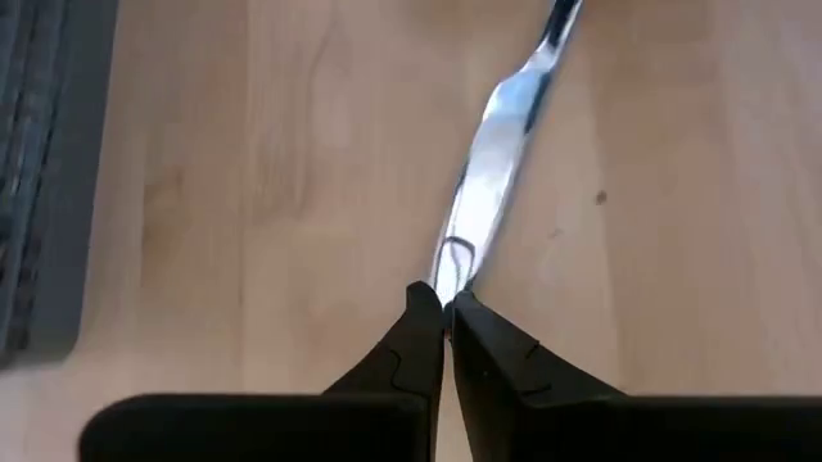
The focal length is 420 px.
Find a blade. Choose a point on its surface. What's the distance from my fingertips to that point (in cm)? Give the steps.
Where the fingertips would meet: at (453, 308), depth ≈ 11.0 cm
Blade: at (511, 109), depth ≈ 16.1 cm
Forward = object depth - fingertip depth = 16.1 - 11.0 = 5.1 cm
Right of the fingertips ≈ 2.8 cm
Down from the fingertips ≈ -6.8 cm
Straight-line distance = √(forward² + right² + down²) = √(5.1² + 2.8² + (-6.8)²) = 8.9 cm
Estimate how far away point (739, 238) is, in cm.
14.9
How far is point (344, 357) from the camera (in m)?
0.160
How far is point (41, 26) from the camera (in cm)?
17.0
